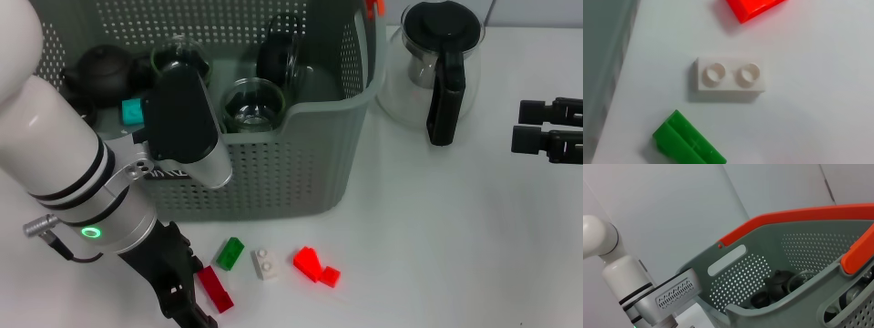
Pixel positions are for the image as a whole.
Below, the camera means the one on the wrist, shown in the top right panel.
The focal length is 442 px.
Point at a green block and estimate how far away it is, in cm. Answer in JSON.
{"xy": [688, 156], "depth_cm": 18.7}
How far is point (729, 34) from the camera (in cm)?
21.8
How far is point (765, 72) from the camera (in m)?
0.215
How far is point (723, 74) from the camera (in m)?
0.200
